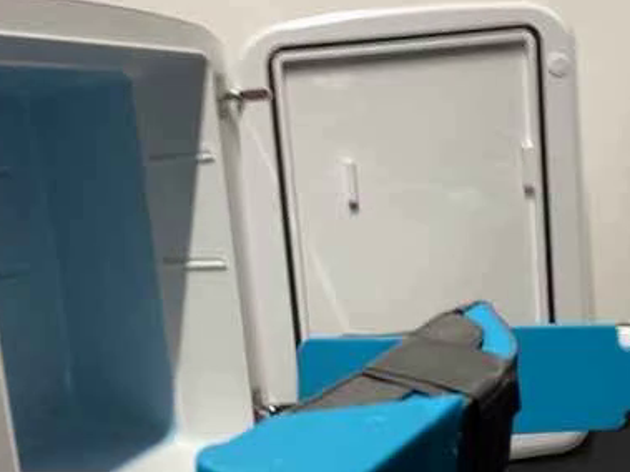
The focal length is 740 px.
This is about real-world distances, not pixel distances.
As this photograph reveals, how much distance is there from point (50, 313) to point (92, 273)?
0.173 ft

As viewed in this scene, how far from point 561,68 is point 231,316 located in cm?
31.9

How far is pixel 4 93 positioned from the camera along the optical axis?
65.2 cm

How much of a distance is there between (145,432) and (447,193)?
328 millimetres

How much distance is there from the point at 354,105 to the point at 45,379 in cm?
35.8

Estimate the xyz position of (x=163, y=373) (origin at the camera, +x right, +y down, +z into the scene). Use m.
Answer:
(-0.127, 0.117, 0.642)

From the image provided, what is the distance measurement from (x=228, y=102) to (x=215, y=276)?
13.7 cm

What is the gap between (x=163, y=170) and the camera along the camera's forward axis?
60.8cm

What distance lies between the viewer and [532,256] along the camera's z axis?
0.578 metres

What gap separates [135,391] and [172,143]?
21.9cm

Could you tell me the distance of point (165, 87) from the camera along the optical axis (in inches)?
23.38

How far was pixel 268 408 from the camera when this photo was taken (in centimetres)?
60.8

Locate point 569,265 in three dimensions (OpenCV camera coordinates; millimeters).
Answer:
(201, 23, 574)

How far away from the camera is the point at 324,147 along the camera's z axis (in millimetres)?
583

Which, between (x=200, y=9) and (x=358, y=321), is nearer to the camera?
(x=358, y=321)

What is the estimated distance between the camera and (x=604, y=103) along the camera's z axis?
673mm

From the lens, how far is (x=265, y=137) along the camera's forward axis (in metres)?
0.582

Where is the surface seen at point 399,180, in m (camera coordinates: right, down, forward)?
(0.067, -0.044, 0.581)

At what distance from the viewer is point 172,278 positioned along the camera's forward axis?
0.618m

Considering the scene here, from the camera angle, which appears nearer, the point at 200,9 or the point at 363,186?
the point at 363,186

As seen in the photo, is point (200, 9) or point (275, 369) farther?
point (200, 9)
